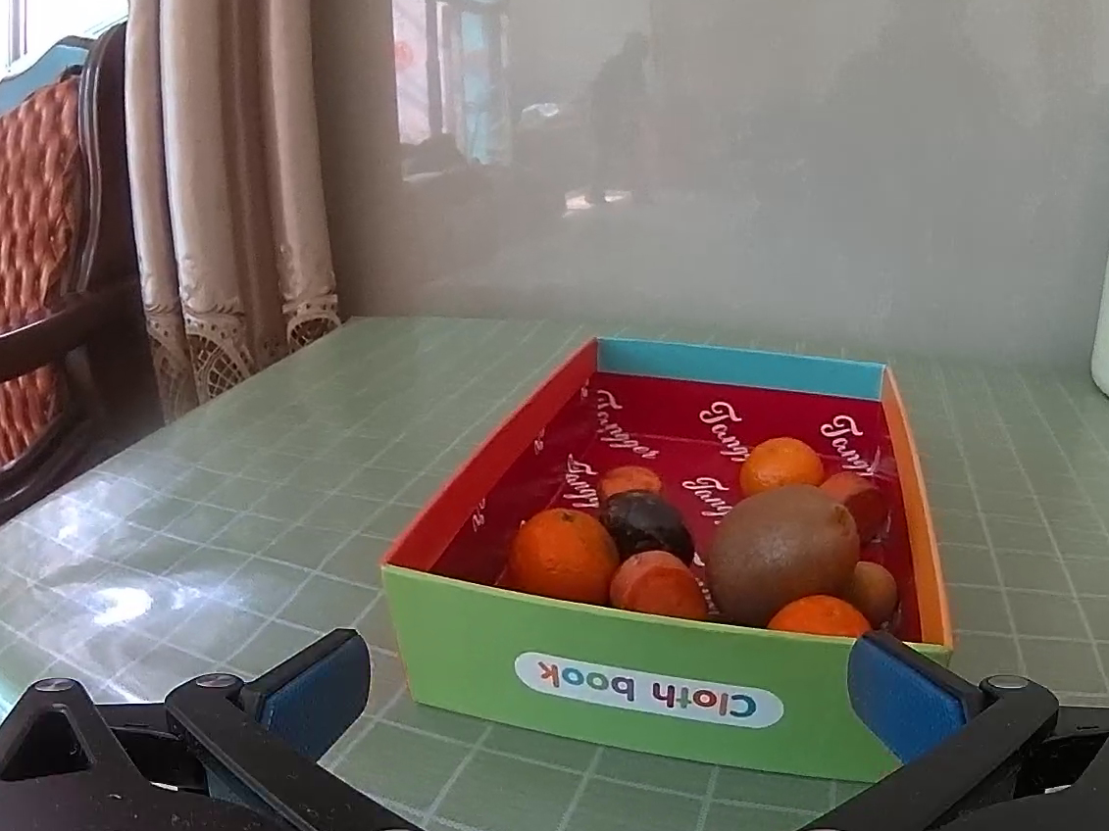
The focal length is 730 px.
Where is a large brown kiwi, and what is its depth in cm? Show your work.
Pixel: (782, 554)
Opposite edges: (707, 582), (854, 519)
Span in the image = √((854 - 707)² + (582 - 519)²) = 160 px
Real span ≈ 5.7 cm
Depth = focal length × real span / span in the image = 730 × 5.7 / 160 = 26.0 cm
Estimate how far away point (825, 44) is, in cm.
52.5
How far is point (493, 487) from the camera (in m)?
0.293
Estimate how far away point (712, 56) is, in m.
0.557
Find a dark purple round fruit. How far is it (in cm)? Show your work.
Pixel: (645, 526)
Opposite edges: (603, 523), (687, 529)
Span in the image = √((687 - 603)² + (529 - 523)²) = 84 px
Real span ≈ 3.2 cm
Depth = focal length × real span / span in the image = 730 × 3.2 / 84 = 27.8 cm
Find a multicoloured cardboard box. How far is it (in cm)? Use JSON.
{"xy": [660, 686], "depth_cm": 19.9}
